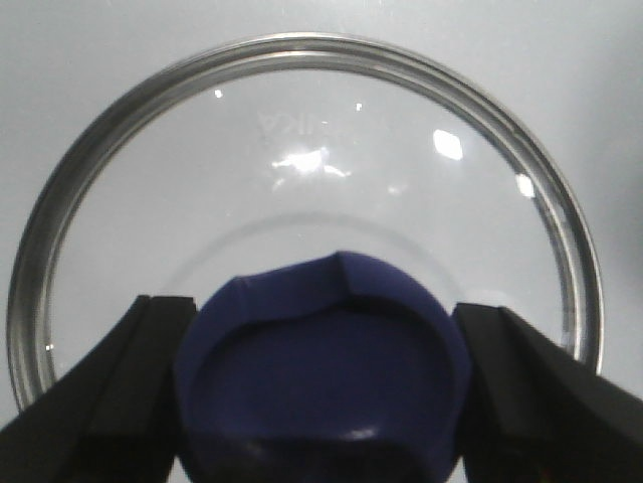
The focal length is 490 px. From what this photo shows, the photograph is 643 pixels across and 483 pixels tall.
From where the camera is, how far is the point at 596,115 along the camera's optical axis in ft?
0.776

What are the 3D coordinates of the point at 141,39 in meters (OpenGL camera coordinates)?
(-0.086, 0.085, -0.236)

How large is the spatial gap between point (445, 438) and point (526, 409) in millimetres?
14

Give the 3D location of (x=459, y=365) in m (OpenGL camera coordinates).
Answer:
(0.024, -0.025, -0.086)

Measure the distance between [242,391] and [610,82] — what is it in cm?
23.4

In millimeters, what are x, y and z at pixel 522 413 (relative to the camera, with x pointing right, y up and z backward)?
(33, -31, -81)

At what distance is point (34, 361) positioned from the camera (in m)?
0.149

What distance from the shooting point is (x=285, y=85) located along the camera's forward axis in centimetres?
22.6

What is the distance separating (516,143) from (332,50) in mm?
69

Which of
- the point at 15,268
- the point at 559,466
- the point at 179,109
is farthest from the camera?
the point at 179,109

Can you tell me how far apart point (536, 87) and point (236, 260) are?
16.5 centimetres

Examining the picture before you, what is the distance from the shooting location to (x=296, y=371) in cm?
8.3

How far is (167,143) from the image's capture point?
0.228 metres

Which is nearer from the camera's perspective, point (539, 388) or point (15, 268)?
point (539, 388)

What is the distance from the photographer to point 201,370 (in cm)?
8.3

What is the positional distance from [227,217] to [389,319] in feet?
0.531

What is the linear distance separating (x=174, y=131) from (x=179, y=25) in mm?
52

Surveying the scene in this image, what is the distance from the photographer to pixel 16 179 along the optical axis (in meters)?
0.238

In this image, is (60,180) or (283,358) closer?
(283,358)

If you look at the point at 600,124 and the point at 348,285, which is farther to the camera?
the point at 600,124

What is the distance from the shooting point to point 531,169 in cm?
16.6

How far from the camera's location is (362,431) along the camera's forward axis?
79 millimetres

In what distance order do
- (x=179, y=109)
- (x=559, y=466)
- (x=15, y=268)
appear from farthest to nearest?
(x=179, y=109)
(x=15, y=268)
(x=559, y=466)
